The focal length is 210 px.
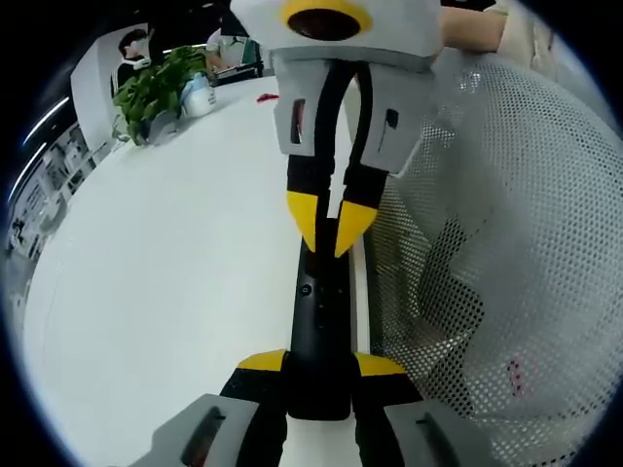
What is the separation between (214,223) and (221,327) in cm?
11.1

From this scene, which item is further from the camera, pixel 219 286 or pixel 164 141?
pixel 164 141

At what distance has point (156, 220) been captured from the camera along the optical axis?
19.8 centimetres

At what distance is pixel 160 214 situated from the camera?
20.5cm

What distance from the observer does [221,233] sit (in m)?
0.185

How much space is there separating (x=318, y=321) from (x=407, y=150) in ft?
0.373

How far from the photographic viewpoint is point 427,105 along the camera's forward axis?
0.072 meters

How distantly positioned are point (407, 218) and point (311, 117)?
15.6 centimetres

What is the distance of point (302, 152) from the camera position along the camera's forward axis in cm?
10.8

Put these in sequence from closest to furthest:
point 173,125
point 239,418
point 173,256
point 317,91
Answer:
point 239,418
point 317,91
point 173,256
point 173,125

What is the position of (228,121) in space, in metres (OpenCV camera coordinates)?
(-0.233, -0.320, 0.391)

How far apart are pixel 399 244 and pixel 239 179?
20.6 cm

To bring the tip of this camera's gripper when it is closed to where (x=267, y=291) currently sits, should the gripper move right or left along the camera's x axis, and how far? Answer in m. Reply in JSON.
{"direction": "left", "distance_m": 0.040}

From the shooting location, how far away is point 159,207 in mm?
213

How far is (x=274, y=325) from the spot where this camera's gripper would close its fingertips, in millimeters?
35

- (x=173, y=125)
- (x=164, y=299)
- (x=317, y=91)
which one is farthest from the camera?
(x=173, y=125)

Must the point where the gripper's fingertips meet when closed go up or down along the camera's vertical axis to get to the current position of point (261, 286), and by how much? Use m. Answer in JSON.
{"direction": "up", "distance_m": 0.023}

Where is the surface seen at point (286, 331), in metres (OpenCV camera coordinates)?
(-0.025, 0.056, 0.135)

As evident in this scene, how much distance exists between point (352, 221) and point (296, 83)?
90 millimetres

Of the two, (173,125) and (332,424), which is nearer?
(332,424)

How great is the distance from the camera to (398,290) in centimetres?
18.2

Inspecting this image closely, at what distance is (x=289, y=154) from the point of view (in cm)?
11.1

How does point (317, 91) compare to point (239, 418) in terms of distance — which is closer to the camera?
point (239, 418)

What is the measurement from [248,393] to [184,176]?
317 mm

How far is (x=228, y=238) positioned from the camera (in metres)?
0.181

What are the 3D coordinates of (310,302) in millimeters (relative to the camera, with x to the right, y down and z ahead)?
(-9, 34, 135)

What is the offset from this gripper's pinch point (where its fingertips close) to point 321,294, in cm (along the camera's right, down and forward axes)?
(0.2, -2.1, 1.3)
